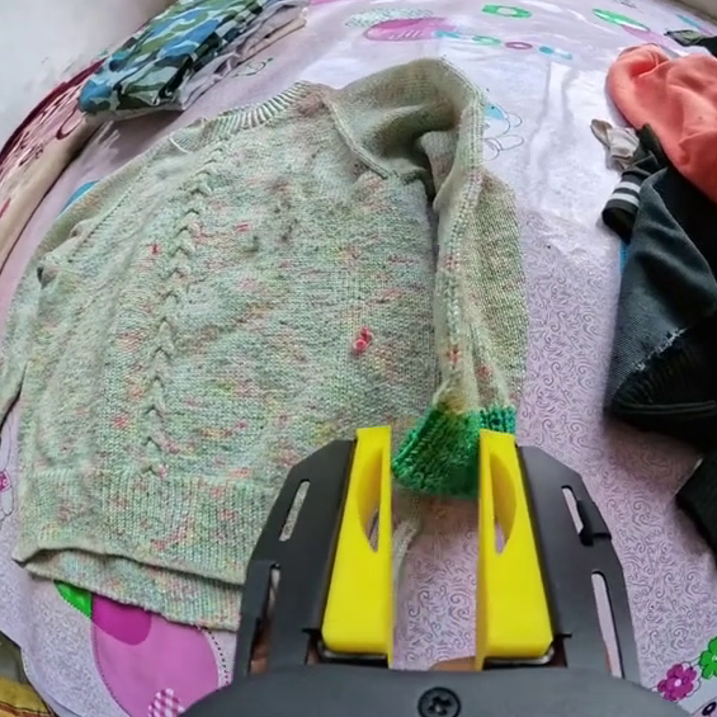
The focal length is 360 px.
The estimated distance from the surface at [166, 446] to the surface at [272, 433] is 4 inches.
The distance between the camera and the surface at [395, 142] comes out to 13 inches.
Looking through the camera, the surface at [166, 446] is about 11 inches away.
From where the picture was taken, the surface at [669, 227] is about 9 inches away.
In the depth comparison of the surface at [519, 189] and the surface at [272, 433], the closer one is the surface at [272, 433].
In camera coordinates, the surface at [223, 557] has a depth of 9 inches.
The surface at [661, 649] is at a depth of 5 inches.
